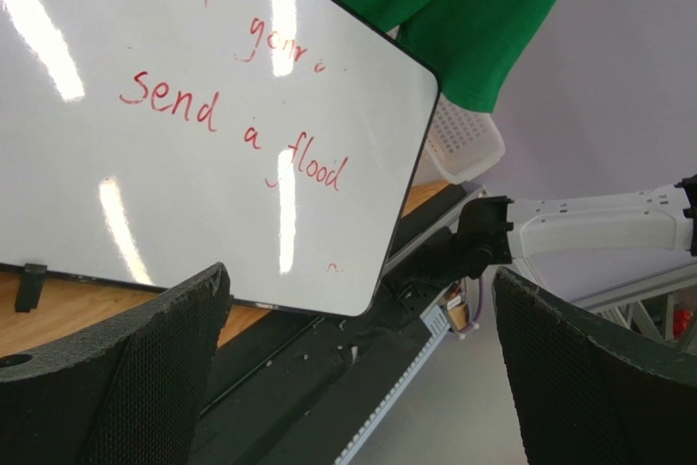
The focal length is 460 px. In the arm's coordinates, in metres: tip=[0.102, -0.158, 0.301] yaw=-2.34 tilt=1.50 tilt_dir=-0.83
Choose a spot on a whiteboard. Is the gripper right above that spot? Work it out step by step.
Whiteboard: pixel (146, 112)
Where the gripper would land: (95, 409)
Error right in the picture ≈ -0.053 m, ignoring height (the point only appears right of the landing spot because of the viewpoint)
Error up in the picture ≈ 0.188 m
Picture right, in the arm's axes = (cos(yaw), sin(yaw)) = (cos(-2.34), sin(-2.34)) = (-0.696, -0.718)
Picture up, in the arm's axes = (-sin(yaw), cos(yaw)) = (0.718, -0.696)
Move = error right × picture right + error up × picture up = -0.053 × (-0.696, -0.718) + 0.188 × (0.718, -0.696) = (0.172, -0.093) m
New position = tip + move = (0.102, -0.158) + (0.172, -0.093) = (0.274, -0.251) m
Length of the move = √(0.172² + (-0.093)²) = 0.196 m
Lined up (within 0.02 m)? 0.196 ≥ 0.02, so no
